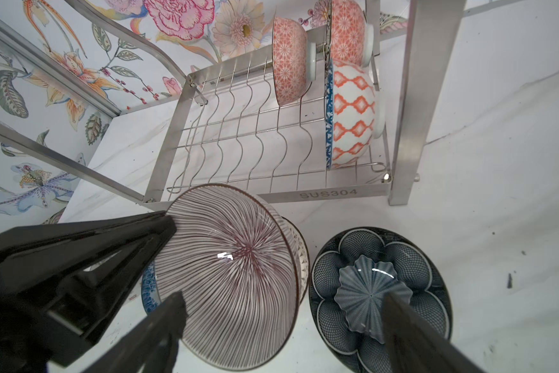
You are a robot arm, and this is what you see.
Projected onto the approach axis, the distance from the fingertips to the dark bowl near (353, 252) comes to 0.11 meters.
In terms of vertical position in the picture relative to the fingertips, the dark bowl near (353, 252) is further up.
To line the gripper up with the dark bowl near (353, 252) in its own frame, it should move 0.08 meters to the right and 0.08 meters down.
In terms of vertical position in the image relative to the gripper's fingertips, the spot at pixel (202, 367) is further down.
